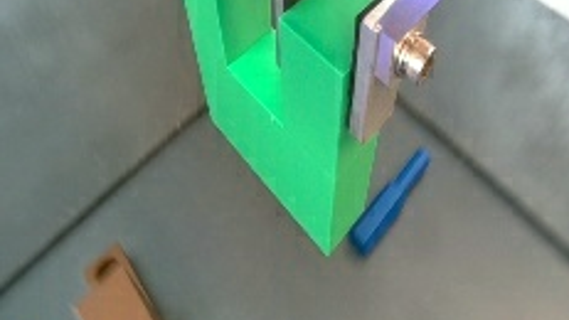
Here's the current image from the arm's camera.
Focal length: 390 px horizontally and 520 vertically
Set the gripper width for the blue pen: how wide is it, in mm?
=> 21 mm
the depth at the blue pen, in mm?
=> 340 mm
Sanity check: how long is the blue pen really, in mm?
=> 104 mm
